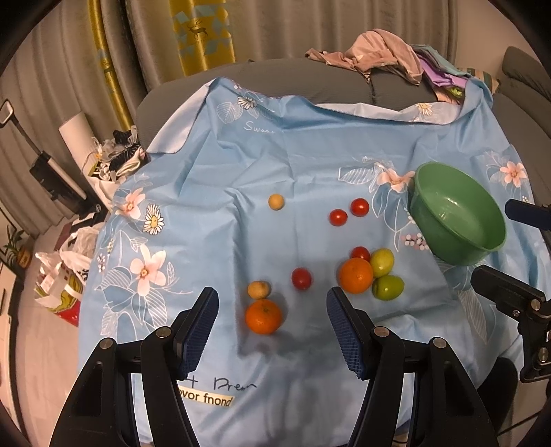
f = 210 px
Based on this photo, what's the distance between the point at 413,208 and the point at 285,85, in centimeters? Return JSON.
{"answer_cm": 47.5}
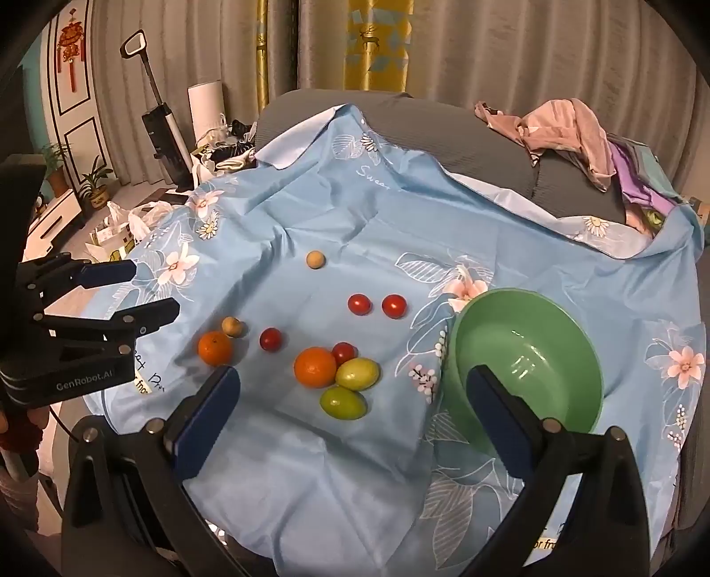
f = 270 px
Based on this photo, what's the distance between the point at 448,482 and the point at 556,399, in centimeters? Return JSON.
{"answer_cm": 18.1}
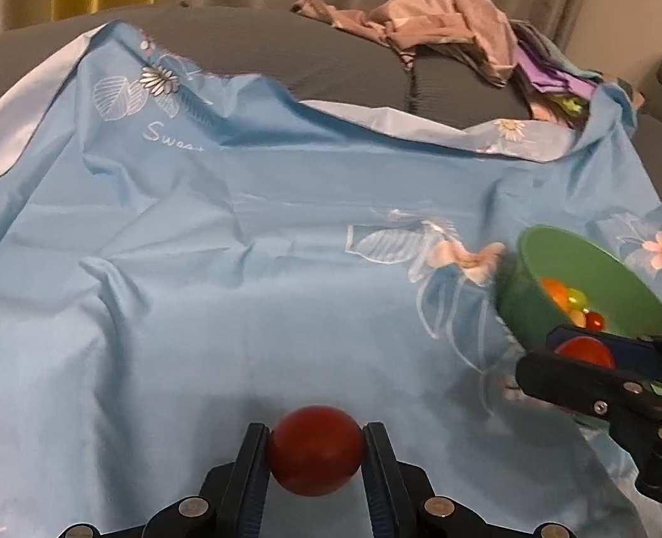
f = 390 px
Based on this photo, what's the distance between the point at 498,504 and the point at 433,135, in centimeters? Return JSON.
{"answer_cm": 53.6}
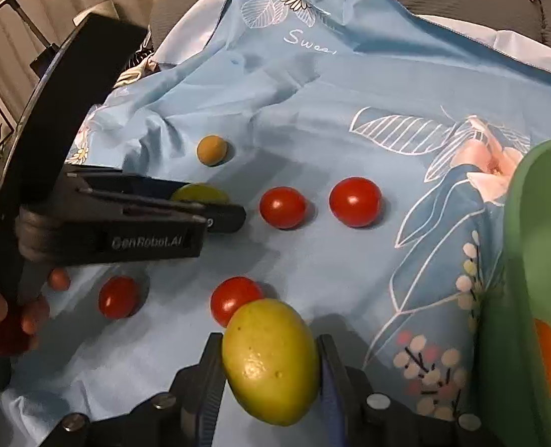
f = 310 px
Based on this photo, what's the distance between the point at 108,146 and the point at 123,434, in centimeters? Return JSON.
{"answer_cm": 31.3}
